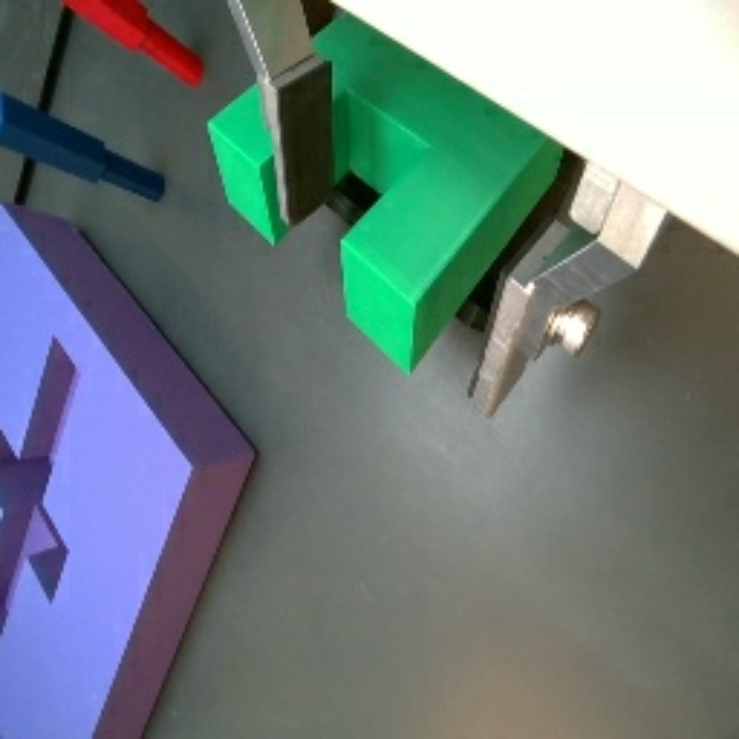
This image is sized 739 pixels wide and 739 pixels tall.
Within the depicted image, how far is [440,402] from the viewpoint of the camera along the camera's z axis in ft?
0.743

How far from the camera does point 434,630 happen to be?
0.227 m

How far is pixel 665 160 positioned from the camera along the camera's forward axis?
6.5 cm

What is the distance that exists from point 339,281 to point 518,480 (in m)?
0.122

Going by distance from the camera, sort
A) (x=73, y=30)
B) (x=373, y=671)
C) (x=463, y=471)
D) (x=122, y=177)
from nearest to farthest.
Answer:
(x=463, y=471)
(x=373, y=671)
(x=122, y=177)
(x=73, y=30)

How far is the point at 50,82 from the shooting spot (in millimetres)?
380

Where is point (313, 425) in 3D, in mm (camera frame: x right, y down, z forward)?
(-27, 23, 260)

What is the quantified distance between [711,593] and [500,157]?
0.498 ft

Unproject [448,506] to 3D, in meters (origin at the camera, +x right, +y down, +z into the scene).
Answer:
(0.044, 0.050, 0.224)

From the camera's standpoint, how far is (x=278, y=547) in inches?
10.65

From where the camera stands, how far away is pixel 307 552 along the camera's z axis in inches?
10.29

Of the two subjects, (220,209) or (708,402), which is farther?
(220,209)

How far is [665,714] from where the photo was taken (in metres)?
0.183

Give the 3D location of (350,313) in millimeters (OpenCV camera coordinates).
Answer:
(-4, -17, 168)

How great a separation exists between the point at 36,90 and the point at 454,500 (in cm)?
41.4

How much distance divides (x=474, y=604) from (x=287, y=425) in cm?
12.6

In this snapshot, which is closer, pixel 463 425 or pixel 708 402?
pixel 708 402

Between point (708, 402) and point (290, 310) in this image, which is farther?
point (290, 310)

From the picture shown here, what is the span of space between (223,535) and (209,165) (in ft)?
0.594

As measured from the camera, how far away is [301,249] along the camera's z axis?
0.866ft

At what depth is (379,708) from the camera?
240 mm

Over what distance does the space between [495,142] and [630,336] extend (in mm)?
87

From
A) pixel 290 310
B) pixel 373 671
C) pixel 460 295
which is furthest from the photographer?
pixel 290 310
